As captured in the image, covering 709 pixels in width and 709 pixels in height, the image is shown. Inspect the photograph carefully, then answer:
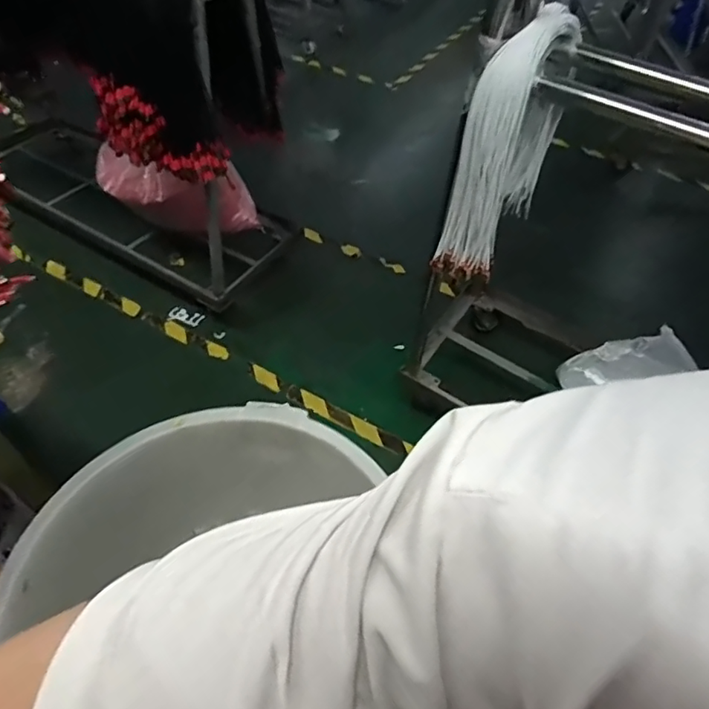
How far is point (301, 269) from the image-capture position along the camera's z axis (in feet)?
5.944

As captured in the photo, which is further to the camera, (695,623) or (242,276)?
(242,276)

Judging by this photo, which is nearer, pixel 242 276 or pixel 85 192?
pixel 242 276

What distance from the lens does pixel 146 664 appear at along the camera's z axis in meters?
0.167

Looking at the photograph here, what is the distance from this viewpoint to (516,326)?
1555mm

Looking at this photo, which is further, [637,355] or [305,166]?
[305,166]

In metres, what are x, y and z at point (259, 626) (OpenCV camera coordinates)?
(-0.026, 0.075, 0.159)

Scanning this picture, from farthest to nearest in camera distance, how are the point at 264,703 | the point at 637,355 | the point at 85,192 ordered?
the point at 85,192, the point at 637,355, the point at 264,703

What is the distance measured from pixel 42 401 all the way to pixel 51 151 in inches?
45.34

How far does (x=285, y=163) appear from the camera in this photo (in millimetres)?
1695

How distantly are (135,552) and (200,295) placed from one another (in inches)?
38.25

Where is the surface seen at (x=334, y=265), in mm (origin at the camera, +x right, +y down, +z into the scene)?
(-66, -309, 1861)

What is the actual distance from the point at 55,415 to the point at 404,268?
3.649 ft

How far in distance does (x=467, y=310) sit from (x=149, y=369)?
914 mm

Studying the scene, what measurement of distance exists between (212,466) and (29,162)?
1.846 meters

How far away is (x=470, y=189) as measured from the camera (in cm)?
94.5

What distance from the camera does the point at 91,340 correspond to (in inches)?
62.25

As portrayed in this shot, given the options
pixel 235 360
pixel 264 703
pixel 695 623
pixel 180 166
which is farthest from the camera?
pixel 235 360

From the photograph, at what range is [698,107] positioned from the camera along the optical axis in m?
0.821

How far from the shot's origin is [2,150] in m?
2.048

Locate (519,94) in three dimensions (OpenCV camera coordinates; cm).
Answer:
(25.7, -40.4, 80.8)

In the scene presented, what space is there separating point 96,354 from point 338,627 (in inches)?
62.06

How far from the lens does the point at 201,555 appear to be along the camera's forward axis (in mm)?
201
